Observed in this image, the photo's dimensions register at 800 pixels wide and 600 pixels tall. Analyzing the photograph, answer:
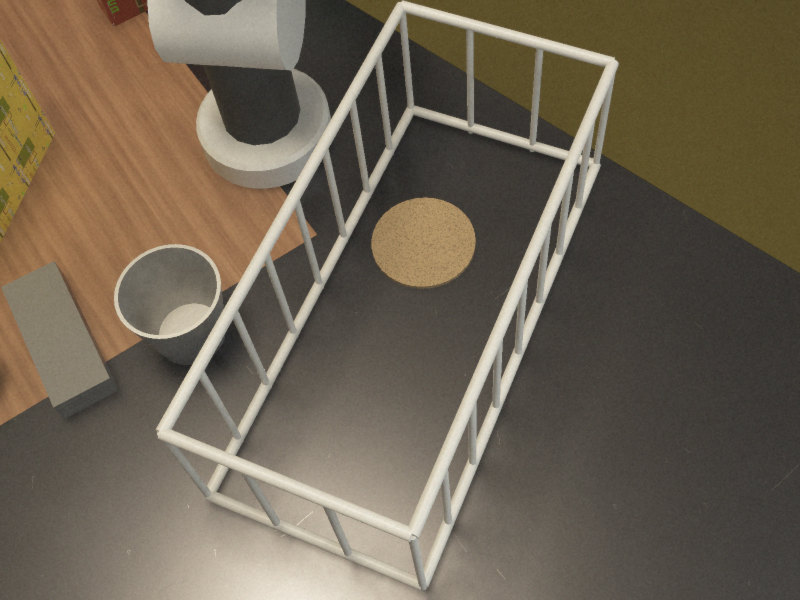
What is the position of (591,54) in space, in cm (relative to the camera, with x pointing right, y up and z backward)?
(14.9, 19.1, -79.3)

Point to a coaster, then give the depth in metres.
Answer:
(423, 243), 0.886 metres

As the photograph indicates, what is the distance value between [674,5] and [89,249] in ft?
4.68

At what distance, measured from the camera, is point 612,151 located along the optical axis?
181.1 centimetres

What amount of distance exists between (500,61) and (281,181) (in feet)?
3.63

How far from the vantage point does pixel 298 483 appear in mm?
645

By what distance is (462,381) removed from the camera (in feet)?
2.71

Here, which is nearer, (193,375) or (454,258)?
(193,375)

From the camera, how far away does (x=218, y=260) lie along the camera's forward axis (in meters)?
0.90

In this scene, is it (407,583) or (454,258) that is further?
(454,258)

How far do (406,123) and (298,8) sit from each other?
16.5cm

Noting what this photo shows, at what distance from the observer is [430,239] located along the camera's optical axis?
887 mm

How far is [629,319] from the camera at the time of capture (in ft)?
2.76

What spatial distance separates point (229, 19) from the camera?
2.519ft

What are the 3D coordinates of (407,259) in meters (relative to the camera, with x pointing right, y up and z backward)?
(0.006, 0.035, -0.879)

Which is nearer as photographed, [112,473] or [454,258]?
[112,473]

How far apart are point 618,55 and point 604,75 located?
3.918 feet

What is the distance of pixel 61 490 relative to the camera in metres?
0.81

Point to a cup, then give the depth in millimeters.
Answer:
[171, 300], 862 millimeters
